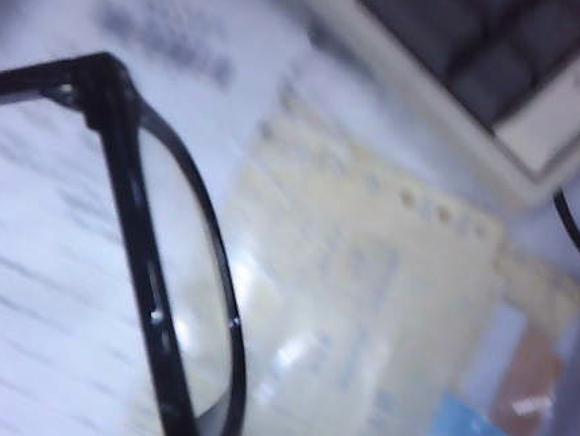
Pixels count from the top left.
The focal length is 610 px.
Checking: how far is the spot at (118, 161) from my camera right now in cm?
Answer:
8 cm.
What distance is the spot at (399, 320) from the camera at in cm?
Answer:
19 cm.
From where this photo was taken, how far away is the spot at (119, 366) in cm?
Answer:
18 cm.
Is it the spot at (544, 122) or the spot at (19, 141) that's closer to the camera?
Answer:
The spot at (544, 122).
